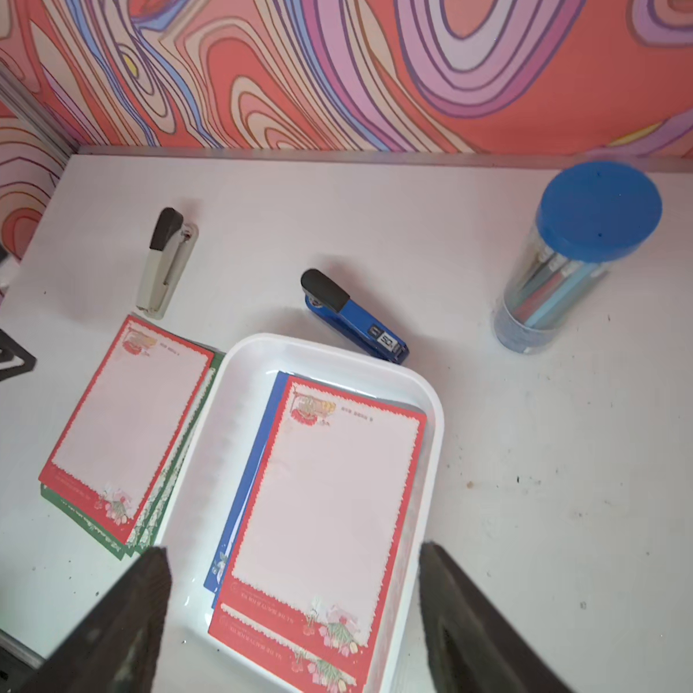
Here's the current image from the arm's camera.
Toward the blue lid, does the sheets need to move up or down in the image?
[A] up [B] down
A
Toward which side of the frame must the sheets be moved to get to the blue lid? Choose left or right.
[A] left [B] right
B
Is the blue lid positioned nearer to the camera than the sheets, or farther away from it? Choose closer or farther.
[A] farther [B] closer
B
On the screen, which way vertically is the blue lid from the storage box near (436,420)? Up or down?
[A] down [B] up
B
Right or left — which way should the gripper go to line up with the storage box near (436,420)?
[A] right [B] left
A
